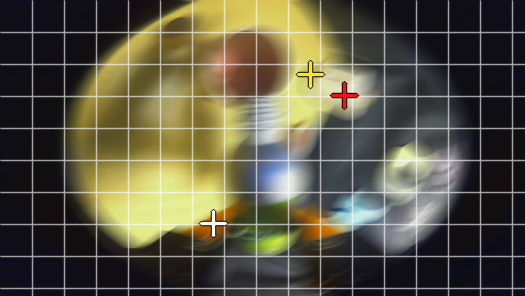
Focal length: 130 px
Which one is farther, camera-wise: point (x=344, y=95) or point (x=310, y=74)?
point (x=310, y=74)
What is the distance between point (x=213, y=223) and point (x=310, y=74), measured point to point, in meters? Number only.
0.489
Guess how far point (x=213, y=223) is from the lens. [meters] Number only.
0.098
